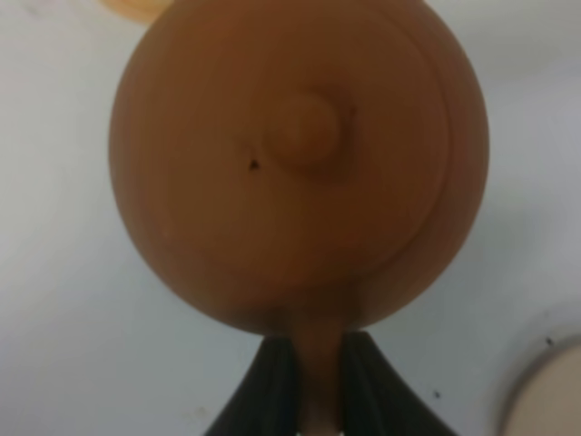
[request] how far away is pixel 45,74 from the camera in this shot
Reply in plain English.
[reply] From the lens, pixel 45,74 is about 226 mm away.
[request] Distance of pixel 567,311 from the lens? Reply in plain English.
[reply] Pixel 567,311 is at a depth of 287 mm.
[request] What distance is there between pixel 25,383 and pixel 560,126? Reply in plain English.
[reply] The 3D distance between pixel 25,383 and pixel 560,126 comes to 275 mm.
